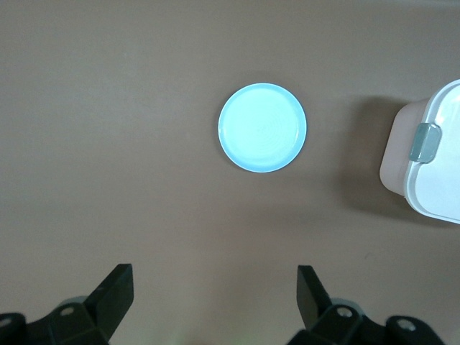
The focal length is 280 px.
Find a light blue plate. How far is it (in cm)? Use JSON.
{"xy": [262, 121], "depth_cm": 59.8}
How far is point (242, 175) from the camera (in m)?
0.619
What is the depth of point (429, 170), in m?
0.466
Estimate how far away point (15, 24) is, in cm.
56.5
